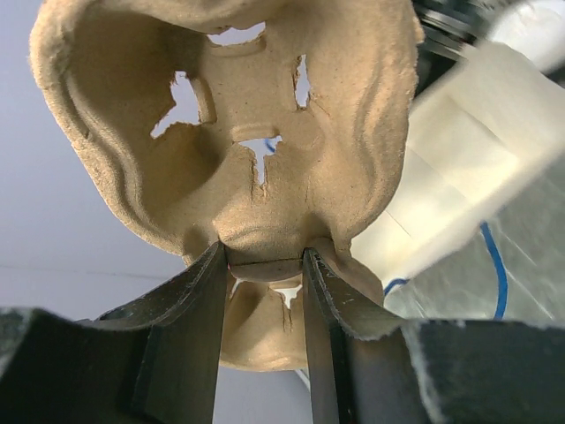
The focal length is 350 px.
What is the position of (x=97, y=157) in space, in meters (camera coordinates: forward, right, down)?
(0.112, -0.060, -0.018)

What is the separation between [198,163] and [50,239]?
1.832ft

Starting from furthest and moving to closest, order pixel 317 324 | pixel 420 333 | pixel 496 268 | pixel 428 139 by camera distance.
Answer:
pixel 428 139
pixel 496 268
pixel 317 324
pixel 420 333

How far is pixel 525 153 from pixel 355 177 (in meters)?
0.470

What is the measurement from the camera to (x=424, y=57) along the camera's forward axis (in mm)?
248

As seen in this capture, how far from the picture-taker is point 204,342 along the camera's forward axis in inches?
3.73

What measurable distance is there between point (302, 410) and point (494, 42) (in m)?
0.605

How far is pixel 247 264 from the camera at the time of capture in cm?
14.2

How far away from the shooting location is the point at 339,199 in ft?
0.424

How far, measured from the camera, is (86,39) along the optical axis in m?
0.092

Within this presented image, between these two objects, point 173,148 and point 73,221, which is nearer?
point 173,148

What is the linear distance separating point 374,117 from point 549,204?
1.522 ft

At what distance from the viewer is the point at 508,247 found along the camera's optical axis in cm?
45.7

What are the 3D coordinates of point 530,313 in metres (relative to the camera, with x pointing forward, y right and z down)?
(0.428, 0.312, 0.124)

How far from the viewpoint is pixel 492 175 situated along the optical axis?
0.490 m

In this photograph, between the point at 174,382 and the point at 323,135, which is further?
the point at 323,135

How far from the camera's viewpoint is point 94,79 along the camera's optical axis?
0.101 m

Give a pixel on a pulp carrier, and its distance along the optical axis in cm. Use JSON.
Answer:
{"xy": [335, 159], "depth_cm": 12.4}
